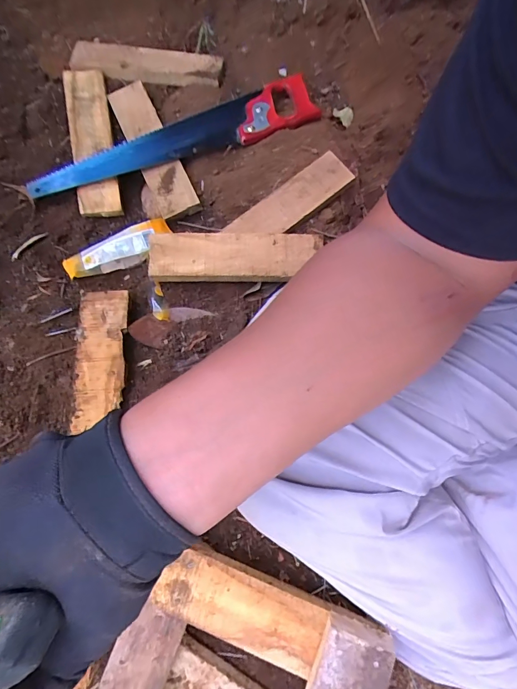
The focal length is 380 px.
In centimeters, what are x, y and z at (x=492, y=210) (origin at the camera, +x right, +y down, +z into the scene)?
(12.9, -7.4, 21.0)

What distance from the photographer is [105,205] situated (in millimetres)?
598

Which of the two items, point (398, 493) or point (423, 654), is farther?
point (423, 654)

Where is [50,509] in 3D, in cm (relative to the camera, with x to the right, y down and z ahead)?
(-8.3, 6.6, 15.3)

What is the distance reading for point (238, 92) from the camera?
25.80 inches

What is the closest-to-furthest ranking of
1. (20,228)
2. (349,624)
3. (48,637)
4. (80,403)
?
(48,637)
(349,624)
(80,403)
(20,228)

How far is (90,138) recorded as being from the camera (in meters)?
0.615

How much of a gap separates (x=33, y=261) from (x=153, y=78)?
39.4 centimetres

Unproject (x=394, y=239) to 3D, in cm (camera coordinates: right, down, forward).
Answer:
(9.0, -7.0, 25.3)

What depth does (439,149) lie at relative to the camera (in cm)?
22.2

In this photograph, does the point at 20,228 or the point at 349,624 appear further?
the point at 20,228

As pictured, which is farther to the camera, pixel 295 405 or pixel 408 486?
pixel 408 486

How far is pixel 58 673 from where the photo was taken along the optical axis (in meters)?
0.172

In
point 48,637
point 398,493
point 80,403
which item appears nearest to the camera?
point 48,637

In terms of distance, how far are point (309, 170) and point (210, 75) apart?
0.265m

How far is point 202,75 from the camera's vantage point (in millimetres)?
649

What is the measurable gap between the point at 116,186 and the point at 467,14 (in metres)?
0.610

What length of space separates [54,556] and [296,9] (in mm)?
819

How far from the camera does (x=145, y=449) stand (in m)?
0.170

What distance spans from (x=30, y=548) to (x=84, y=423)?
1.089 ft

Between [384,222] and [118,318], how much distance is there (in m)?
0.375

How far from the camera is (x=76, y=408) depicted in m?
0.466

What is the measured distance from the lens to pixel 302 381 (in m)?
0.203
